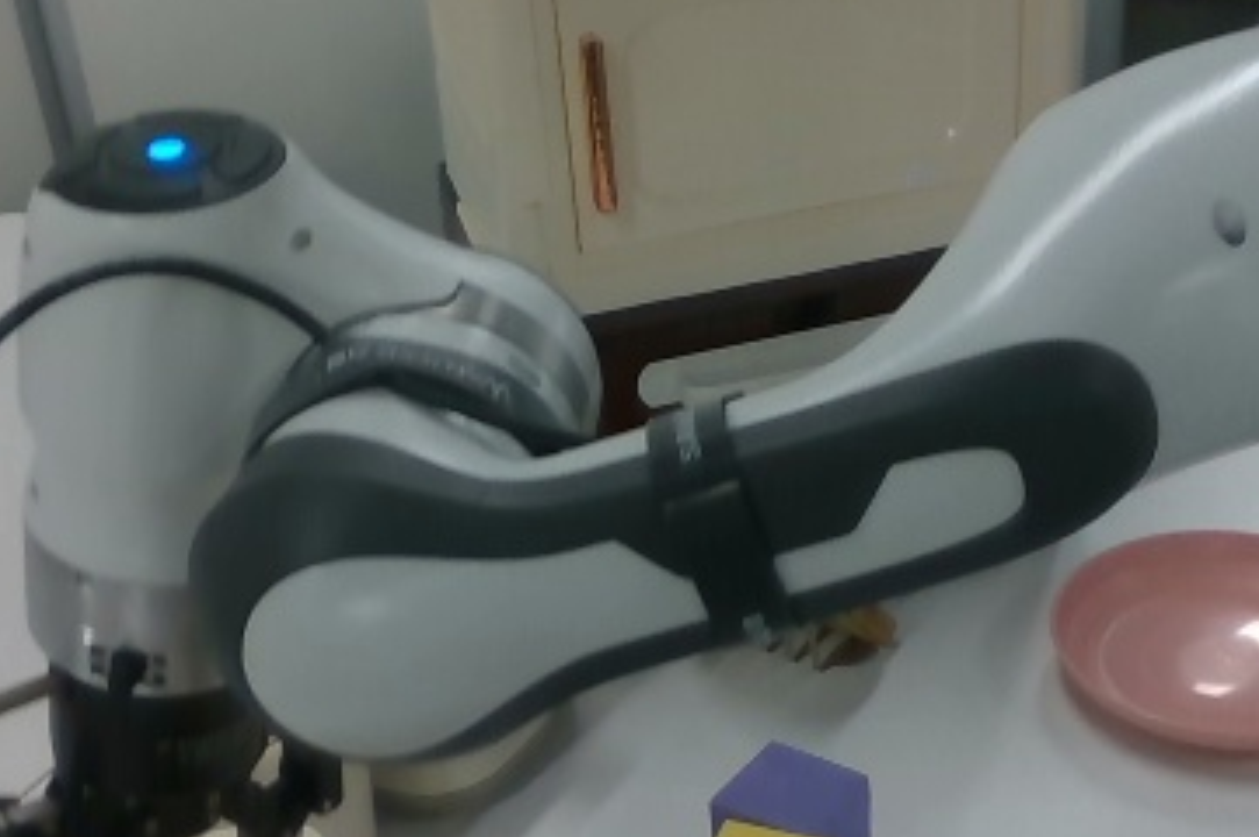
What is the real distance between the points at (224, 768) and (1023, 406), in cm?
33.2
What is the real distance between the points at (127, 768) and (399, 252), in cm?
21.1
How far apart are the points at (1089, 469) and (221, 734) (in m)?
0.323
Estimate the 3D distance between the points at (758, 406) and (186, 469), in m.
0.188
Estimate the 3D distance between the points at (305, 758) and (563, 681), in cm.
26.6
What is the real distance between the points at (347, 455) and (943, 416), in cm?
15.5
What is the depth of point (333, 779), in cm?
81.6
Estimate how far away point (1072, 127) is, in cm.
56.4
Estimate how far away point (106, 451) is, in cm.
62.6
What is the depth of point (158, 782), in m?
0.717
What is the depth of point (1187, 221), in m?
0.533
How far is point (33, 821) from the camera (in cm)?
72.9
